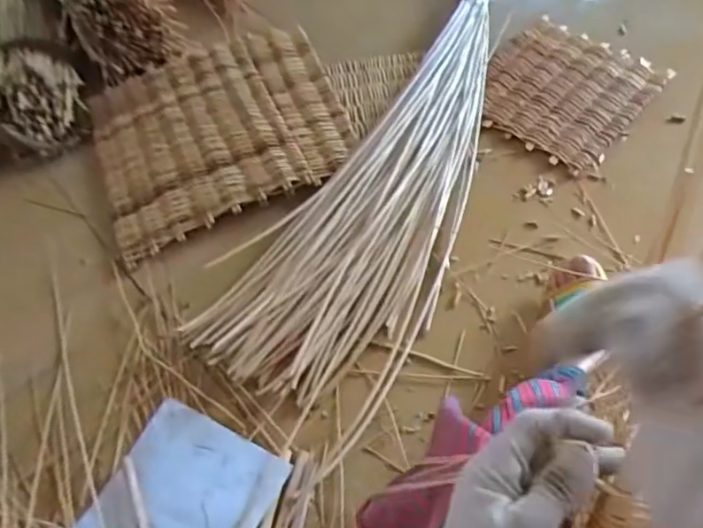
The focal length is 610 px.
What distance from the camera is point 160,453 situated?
2.776 ft

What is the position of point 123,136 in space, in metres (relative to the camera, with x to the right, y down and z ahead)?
(-0.440, -0.245, 1.171)

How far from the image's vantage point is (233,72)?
1.193 metres

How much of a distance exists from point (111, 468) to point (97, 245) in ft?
1.364

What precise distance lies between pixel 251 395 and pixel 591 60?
90.1 cm

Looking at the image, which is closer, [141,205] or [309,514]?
[309,514]

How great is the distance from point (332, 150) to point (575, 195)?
43.5 cm

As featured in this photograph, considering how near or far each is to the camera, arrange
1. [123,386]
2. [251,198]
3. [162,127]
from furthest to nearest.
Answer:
1. [162,127]
2. [251,198]
3. [123,386]

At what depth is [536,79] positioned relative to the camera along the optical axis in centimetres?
117.8

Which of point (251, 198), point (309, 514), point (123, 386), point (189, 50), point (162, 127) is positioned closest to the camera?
point (309, 514)

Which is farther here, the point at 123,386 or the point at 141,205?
the point at 141,205

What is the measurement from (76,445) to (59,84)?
68.6 centimetres

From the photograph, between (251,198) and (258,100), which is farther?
(258,100)

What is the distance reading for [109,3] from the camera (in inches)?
44.08

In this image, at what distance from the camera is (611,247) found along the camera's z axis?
983 millimetres

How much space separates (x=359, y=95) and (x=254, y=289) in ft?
1.561

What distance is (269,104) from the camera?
1.153 meters

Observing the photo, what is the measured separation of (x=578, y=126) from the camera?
111.4 centimetres

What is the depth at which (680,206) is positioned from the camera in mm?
1007

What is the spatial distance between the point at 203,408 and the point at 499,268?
51.0cm

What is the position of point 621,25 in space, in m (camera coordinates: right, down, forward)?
(0.562, -0.497, 1.264)

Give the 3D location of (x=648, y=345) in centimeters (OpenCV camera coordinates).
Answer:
(10.4, 2.9, 21.1)

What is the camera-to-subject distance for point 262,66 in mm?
1213
